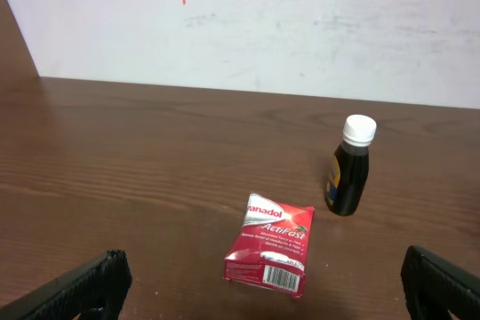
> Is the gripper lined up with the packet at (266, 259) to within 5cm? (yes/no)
No.
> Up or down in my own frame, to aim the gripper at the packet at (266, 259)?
Move down.
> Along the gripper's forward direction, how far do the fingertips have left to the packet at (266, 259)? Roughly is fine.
The packet at (266, 259): 4in.
